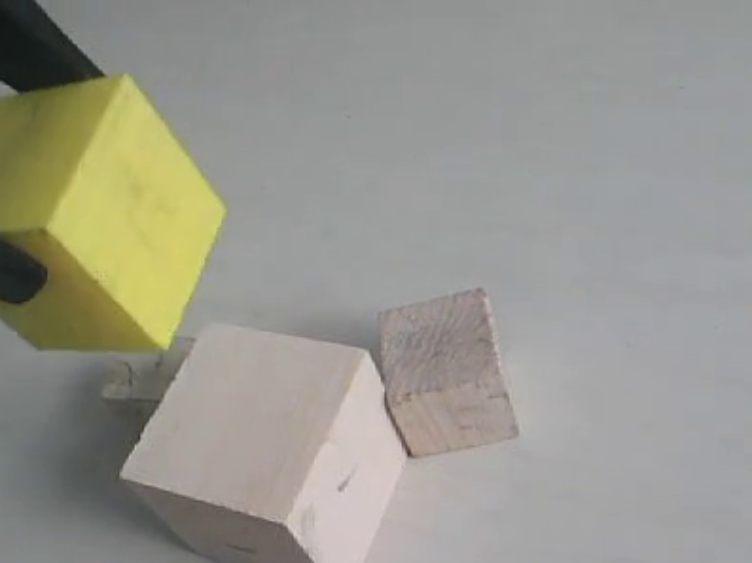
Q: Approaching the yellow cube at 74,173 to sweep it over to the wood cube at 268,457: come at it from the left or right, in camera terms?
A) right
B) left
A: B
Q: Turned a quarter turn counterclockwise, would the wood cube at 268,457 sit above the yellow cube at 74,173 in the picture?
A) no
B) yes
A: B
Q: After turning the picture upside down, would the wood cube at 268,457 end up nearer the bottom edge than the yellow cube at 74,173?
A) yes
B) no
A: B
